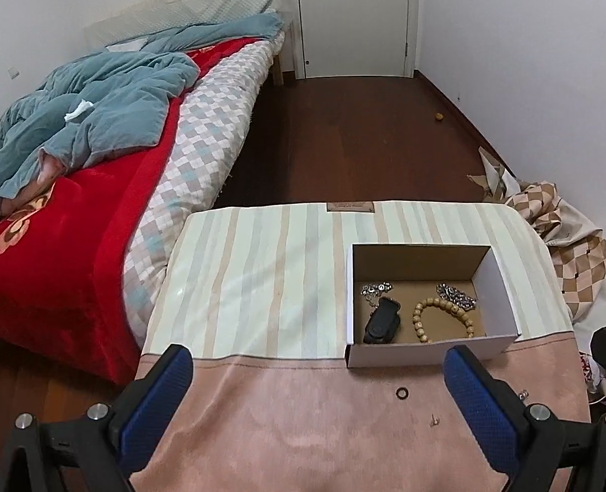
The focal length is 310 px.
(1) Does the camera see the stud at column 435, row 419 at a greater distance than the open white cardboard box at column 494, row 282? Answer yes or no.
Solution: no
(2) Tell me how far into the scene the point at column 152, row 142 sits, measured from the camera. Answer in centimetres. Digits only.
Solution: 57.4
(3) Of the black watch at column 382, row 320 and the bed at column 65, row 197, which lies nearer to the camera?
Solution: black watch
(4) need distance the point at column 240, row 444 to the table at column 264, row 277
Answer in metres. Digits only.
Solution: 0.211
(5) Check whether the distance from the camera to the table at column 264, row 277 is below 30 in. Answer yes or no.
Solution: yes
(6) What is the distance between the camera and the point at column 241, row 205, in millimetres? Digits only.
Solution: 1185
